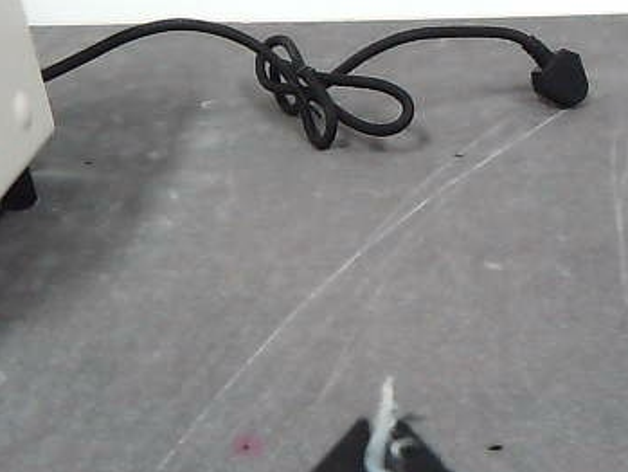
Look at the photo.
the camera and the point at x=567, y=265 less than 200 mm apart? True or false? false
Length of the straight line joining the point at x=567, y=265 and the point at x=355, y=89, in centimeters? The point at x=355, y=89 lies at a distance from the point at x=567, y=265 of about 24.9 cm.
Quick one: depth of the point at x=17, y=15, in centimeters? The depth of the point at x=17, y=15 is 43.3 cm.
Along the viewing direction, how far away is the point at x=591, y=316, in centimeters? The z-distance from the camera to the point at x=591, y=316 is 33.7 cm.
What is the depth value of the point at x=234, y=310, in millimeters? Measured from the camera, the point at x=234, y=310 is 360 mm away.
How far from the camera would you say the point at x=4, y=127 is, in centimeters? The camera sees the point at x=4, y=127 at a depth of 41.2 cm.
